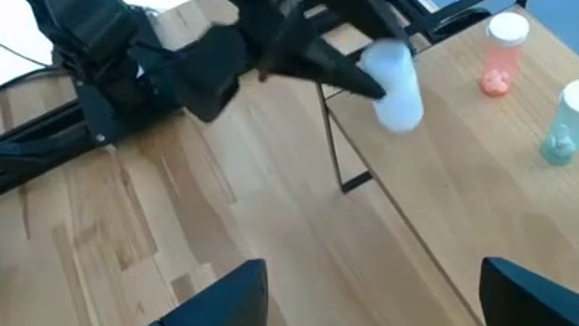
Find the distance between the bottle at pixel x=393, y=85 and the camera. I need it in millimetres. A rough figure will do. Just the number.

305

Find the distance between the surface at x=69, y=229 and the camera. I need it in millimetres. A rough figure will do. Just the number.

562

Find the distance between the surface at x=220, y=172 and the camera. I need it in millimetres. A rough figure will do. Just the number.

562

Find the distance between the surface at x=359, y=316 and the camera. I need it in millimetres. A rough figure will do. Just the number.

438

Find the distance between the surface at x=292, y=193 and the camera. I need it in millimetres. A rough figure will do. Just the number.

526

Find the distance between the surface at x=69, y=135 and the camera. I need it in millimetres. A rough figure will do. Just the number.

612

Distance from camera: which is greater, the surface at x=40, y=229 or the surface at x=461, y=216?

surface at x=40, y=229

